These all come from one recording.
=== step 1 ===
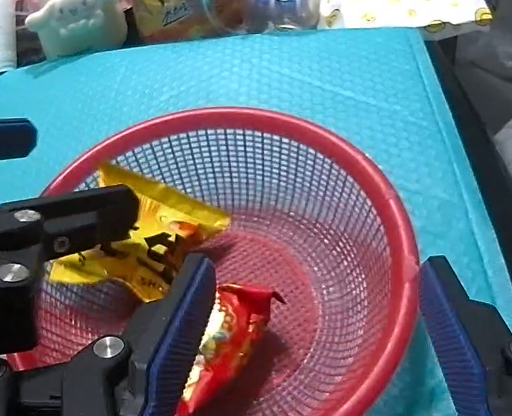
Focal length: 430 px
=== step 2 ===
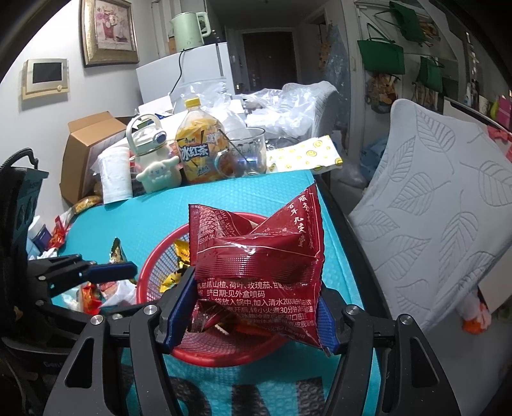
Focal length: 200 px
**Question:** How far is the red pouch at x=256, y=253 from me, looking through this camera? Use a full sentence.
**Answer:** The red pouch at x=256, y=253 appears at a camera distance of 9.0 cm.

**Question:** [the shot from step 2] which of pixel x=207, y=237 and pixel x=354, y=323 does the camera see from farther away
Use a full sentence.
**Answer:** Ranking pixel x=207, y=237 and pixel x=354, y=323 by depth, the farther comes out as pixel x=207, y=237.

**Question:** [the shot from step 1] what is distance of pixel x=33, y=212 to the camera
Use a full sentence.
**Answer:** The camera sees pixel x=33, y=212 at a depth of 10.8 cm.

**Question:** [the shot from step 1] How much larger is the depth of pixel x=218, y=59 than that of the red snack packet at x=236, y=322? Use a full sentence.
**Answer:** Seen from the camera, pixel x=218, y=59 lies further off than the red snack packet at x=236, y=322 by about 17.4 cm.

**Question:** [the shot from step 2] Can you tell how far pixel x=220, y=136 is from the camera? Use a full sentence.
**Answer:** The depth of pixel x=220, y=136 is 35.7 cm.

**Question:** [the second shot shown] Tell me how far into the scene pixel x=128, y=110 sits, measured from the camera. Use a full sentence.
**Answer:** Pixel x=128, y=110 is at a depth of 80.5 cm.

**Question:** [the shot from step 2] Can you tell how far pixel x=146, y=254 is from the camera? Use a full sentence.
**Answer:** The range from the camera to pixel x=146, y=254 is 28.4 cm.

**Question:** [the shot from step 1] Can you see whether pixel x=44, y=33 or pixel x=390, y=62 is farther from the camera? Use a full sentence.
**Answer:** Between pixel x=44, y=33 and pixel x=390, y=62, the greater distance from the camera belongs to pixel x=44, y=33.

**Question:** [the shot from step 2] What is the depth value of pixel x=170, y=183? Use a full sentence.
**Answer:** The scene depth at pixel x=170, y=183 is 41.2 cm.

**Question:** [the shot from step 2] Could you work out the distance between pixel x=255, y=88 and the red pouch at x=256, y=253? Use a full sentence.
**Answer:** The red pouch at x=256, y=253 lies at a distance from pixel x=255, y=88 of about 390.5 cm.

